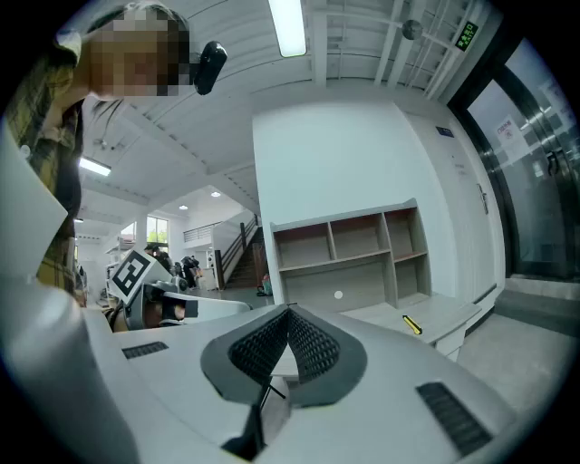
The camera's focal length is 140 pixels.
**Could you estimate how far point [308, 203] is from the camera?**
85.4 cm

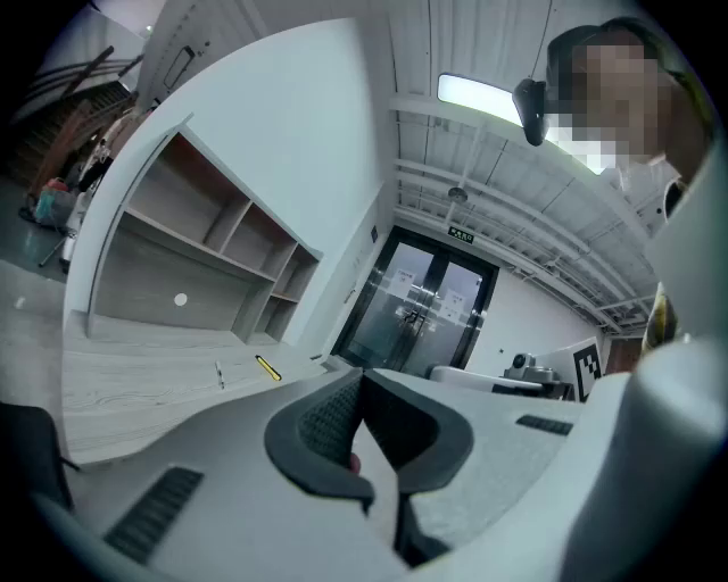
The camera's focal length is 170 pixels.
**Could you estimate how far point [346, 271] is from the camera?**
189.0 cm

